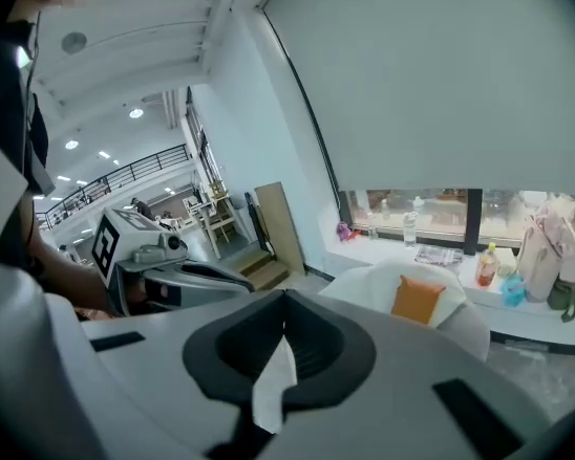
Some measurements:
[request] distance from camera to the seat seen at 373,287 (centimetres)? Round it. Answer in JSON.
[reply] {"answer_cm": 76}
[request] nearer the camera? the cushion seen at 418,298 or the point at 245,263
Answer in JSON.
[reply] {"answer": "cushion seen at 418,298"}
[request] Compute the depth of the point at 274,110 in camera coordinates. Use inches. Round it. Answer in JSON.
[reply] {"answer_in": 39}
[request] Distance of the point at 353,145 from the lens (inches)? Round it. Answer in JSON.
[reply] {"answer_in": 36}
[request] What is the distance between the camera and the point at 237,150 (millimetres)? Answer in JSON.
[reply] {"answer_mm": 1784}
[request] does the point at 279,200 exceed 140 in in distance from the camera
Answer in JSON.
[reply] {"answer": false}
